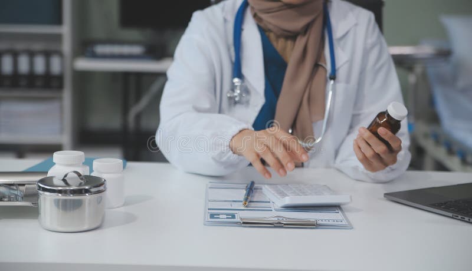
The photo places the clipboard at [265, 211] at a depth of 118.8 cm.
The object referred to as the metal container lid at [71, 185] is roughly 9.9 cm long.
